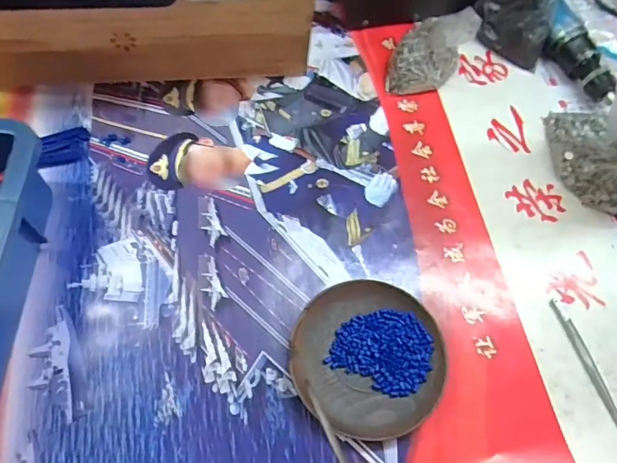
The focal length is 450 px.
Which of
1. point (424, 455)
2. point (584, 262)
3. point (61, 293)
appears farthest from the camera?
point (584, 262)

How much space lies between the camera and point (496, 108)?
1.538 ft

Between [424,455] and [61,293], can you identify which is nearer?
[424,455]

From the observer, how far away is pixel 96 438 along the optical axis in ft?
1.019

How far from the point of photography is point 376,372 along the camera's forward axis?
336 millimetres

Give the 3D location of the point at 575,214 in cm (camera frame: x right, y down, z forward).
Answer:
(24.8, -1.6, 41.8)

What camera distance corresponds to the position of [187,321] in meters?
0.350

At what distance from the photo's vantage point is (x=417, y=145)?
17.38 inches

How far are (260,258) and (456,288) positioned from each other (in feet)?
0.553

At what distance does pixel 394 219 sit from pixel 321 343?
13.2cm

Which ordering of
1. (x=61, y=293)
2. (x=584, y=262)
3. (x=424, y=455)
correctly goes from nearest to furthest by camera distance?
(x=424, y=455), (x=61, y=293), (x=584, y=262)

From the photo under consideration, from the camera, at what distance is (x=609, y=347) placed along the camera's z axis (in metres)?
0.366

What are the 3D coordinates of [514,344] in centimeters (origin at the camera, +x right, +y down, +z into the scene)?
(16.6, 9.2, 36.0)

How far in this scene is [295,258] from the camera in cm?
38.0

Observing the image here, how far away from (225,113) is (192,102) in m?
0.035

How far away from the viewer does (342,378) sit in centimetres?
33.6

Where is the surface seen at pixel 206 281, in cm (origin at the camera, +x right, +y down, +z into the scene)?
(-8.4, 4.1, 36.7)

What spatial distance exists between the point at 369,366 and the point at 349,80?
0.960 feet

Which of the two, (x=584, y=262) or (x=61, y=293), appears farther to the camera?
(x=584, y=262)

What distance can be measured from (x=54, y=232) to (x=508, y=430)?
395 mm

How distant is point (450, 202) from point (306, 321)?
0.181 metres

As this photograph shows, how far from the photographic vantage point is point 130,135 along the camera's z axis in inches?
16.57
